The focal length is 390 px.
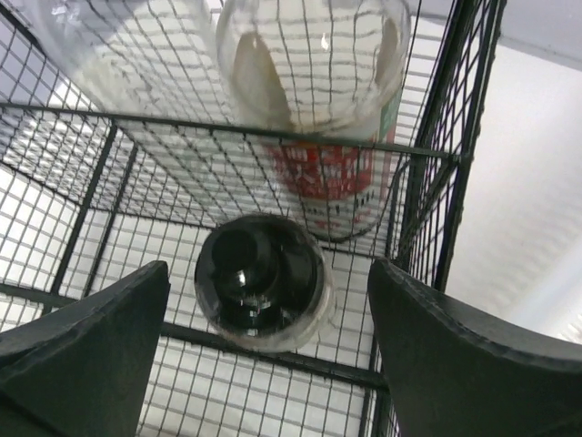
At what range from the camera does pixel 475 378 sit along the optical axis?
2.96 inches

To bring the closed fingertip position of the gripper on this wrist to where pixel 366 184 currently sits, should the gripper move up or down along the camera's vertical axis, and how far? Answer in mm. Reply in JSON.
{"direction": "up", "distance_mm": 35}

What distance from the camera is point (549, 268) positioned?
28.7 centimetres

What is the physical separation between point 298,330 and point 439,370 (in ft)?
0.258

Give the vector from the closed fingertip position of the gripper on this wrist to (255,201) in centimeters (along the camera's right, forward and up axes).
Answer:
(-1.1, 6.8, 2.8)

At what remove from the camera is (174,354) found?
0.305m

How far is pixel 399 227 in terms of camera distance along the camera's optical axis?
29.5 cm

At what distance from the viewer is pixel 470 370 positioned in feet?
0.252

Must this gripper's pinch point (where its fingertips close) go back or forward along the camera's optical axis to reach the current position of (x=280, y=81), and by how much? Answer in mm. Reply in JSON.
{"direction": "back", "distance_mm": 24}

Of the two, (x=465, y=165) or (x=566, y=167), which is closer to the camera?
(x=465, y=165)

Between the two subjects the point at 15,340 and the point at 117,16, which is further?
the point at 117,16

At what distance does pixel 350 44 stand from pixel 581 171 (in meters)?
0.275

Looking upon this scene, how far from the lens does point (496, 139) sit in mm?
325

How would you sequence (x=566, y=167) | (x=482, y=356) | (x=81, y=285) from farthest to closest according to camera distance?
(x=81, y=285)
(x=566, y=167)
(x=482, y=356)

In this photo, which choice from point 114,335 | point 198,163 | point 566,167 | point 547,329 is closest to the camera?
point 114,335

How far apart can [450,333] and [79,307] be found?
0.288ft

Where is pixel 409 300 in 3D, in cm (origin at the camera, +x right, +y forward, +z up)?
(3.2, 10.9, -2.3)

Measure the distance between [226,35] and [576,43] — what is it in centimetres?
34.2

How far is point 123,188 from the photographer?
358 millimetres

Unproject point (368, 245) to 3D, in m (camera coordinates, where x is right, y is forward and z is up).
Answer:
(0.058, 0.300, -0.020)

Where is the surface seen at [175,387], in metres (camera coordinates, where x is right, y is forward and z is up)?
(-0.090, 0.297, -0.131)

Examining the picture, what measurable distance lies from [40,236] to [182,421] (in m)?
0.219

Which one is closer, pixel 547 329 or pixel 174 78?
pixel 174 78

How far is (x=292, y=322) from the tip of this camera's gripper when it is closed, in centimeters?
2.7

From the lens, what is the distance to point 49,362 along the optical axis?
0.222ft

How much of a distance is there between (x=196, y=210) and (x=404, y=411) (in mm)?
259

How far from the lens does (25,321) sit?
0.334 m
